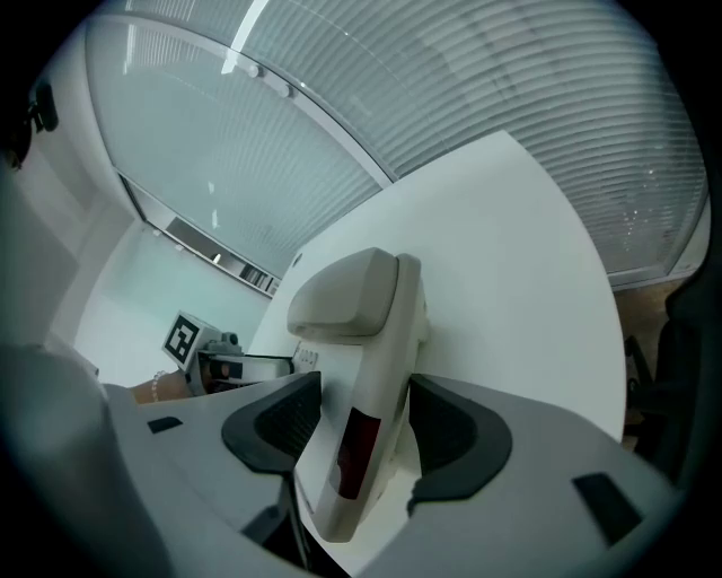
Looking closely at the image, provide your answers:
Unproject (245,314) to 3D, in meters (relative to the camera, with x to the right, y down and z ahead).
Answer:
(-1.121, 0.263, 1.440)

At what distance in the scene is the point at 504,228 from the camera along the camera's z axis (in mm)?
131

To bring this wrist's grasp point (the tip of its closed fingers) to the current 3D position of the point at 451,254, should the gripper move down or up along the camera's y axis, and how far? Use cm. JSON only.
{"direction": "up", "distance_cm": 8.7}

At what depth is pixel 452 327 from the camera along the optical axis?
0.436 ft

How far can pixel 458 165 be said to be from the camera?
0.22 meters

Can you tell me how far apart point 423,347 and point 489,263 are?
0.10m

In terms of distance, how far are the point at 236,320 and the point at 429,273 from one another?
5.929 feet

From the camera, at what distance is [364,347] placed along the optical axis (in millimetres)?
84

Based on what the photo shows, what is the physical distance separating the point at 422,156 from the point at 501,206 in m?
0.27

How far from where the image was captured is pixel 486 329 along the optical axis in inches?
4.43

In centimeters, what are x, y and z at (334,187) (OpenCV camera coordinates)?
(-8.2, -29.2, 45.8)

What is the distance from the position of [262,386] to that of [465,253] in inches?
7.72

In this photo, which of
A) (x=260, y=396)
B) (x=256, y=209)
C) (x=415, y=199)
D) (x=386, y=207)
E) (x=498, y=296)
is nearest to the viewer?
(x=260, y=396)

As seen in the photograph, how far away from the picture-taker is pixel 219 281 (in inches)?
52.59

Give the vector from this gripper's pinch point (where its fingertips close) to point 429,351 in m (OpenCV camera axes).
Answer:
(0.065, 0.003, 0.031)

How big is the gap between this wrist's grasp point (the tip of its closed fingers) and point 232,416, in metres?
0.07

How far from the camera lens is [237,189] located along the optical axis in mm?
509

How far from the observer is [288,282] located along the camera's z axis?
576 mm

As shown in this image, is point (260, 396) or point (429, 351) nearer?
point (260, 396)

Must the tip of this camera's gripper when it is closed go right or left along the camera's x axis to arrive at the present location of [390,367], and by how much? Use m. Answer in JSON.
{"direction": "right", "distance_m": 0.020}

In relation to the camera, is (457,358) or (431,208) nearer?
(457,358)

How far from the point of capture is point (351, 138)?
310 mm

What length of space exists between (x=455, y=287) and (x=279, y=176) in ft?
1.88

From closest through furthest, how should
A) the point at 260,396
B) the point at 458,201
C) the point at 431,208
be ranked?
1. the point at 260,396
2. the point at 458,201
3. the point at 431,208

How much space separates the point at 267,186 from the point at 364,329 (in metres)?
0.63

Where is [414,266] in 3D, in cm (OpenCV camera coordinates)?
(3.1, -1.2, 9.9)
